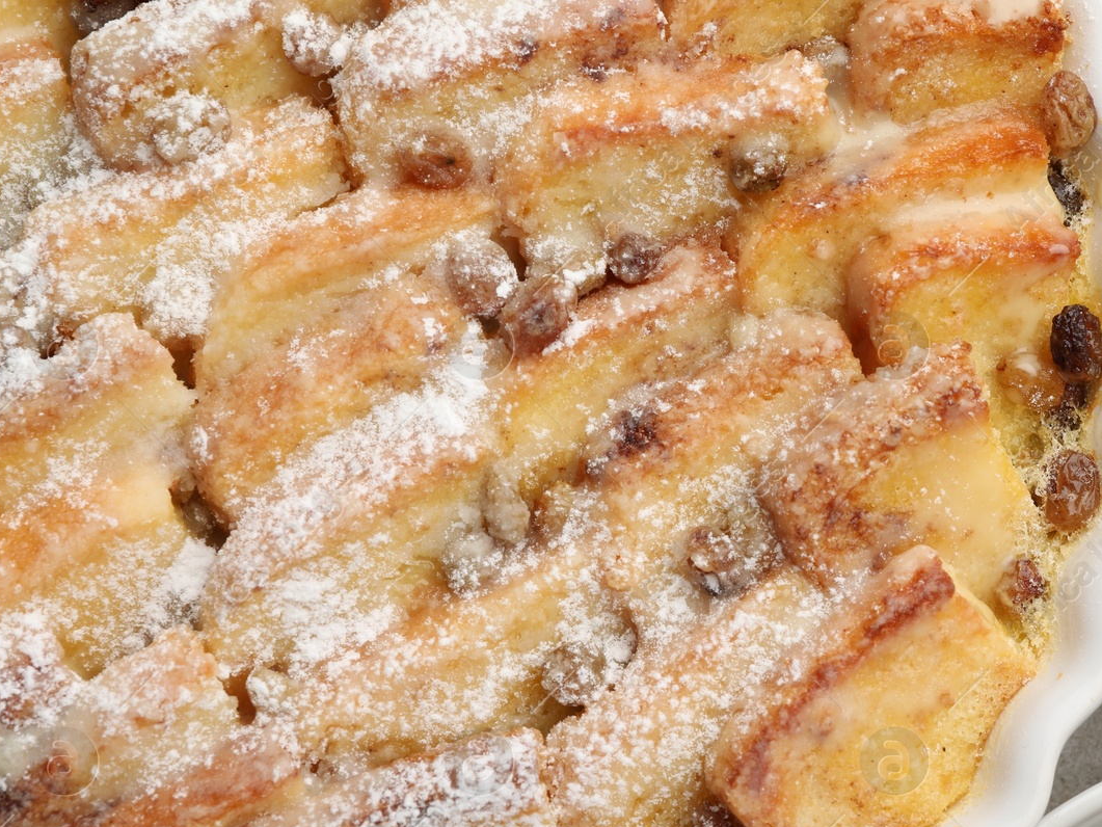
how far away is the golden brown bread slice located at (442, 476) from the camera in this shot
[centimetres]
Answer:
I'd estimate 30.4 cm.
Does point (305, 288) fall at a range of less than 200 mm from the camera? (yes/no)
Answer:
No.
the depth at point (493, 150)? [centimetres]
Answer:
Its depth is about 31.9 cm.
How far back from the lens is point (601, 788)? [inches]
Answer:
11.8 in.
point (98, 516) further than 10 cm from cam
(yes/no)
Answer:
Yes.
